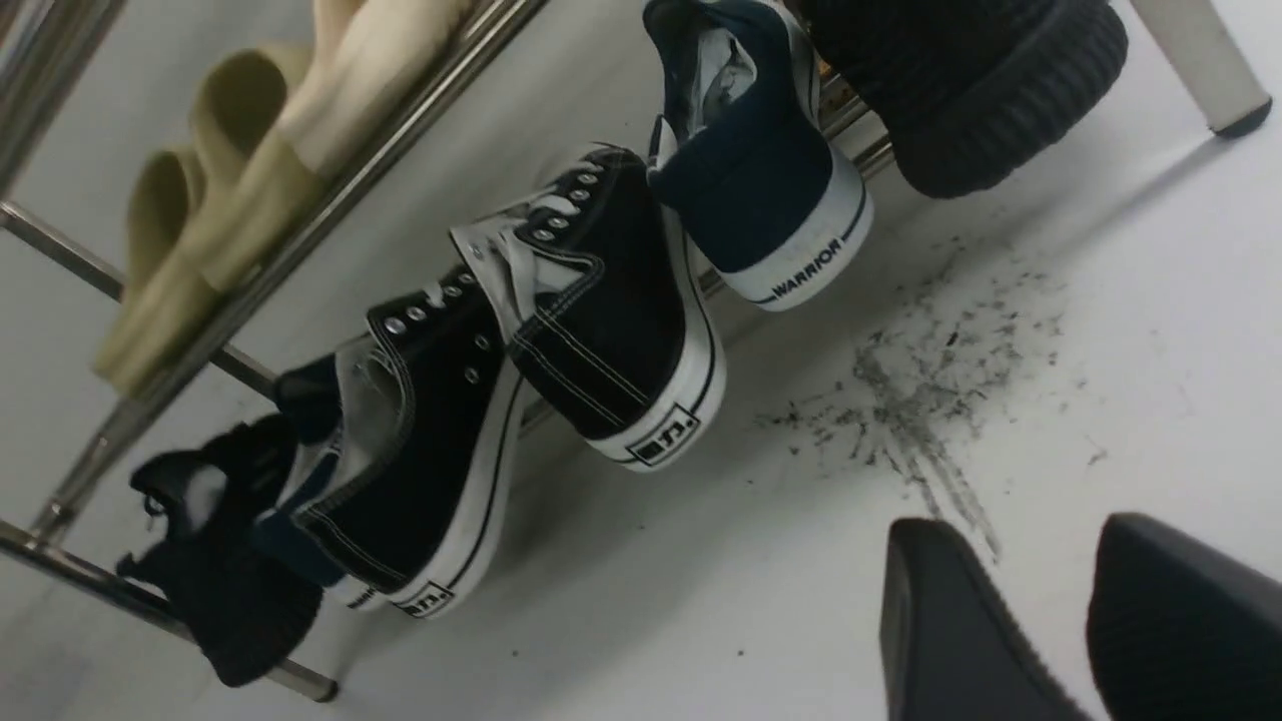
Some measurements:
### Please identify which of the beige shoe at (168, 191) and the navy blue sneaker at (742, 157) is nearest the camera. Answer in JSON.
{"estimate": "navy blue sneaker"}

